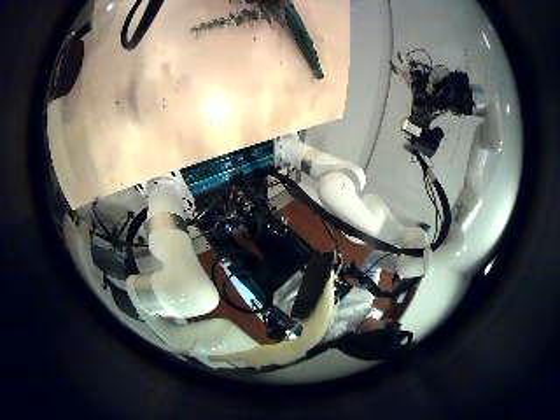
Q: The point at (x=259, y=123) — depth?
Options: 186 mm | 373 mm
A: 373 mm
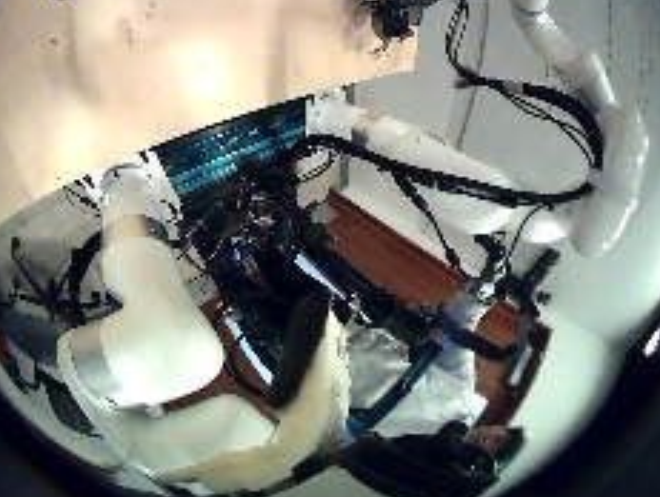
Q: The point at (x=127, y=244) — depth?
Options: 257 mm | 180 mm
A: 180 mm
